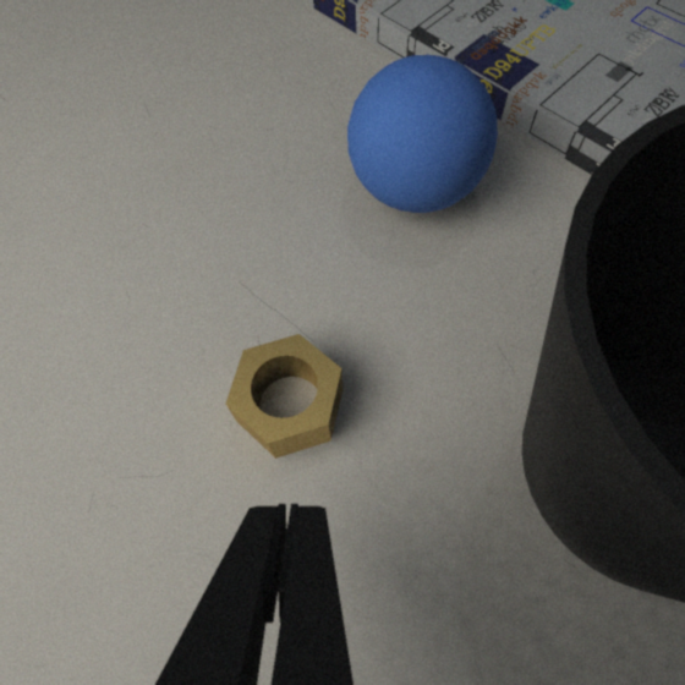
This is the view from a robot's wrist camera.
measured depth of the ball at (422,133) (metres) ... 0.144
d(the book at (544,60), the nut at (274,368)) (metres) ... 0.139
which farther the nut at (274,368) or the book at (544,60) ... book
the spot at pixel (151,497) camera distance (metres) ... 0.141
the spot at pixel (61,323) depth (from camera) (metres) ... 0.165
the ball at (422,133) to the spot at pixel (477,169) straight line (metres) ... 0.020
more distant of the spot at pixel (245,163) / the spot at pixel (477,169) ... spot at pixel (245,163)
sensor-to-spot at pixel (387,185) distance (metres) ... 0.155
